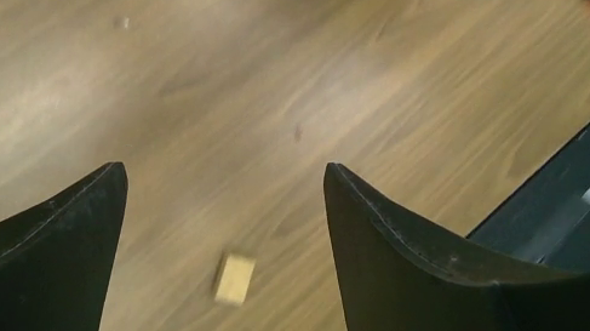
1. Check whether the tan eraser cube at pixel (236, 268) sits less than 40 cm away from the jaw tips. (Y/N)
Y.
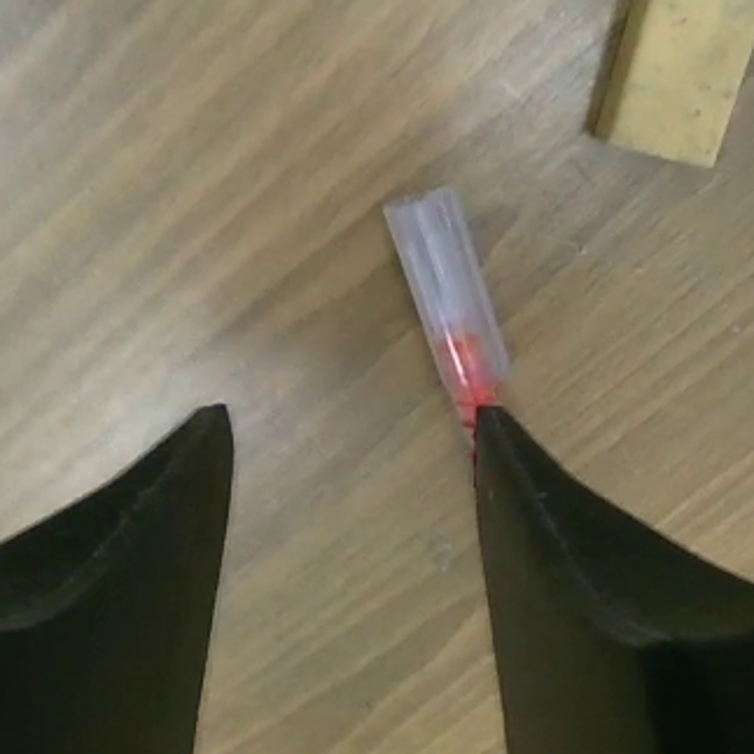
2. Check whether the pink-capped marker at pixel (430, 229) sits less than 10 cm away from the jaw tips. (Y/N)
Y.
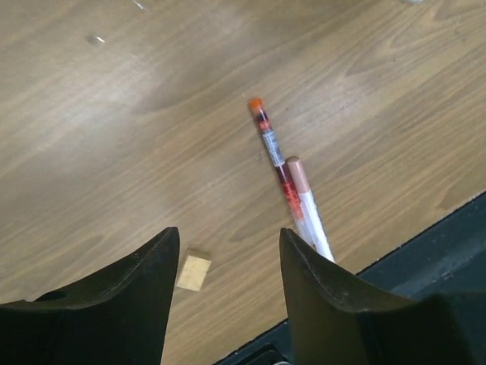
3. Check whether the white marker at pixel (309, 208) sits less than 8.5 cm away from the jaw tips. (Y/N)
N.
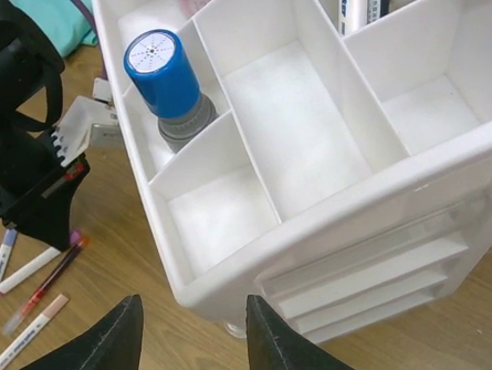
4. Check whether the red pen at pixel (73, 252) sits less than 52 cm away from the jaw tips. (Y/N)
Y.
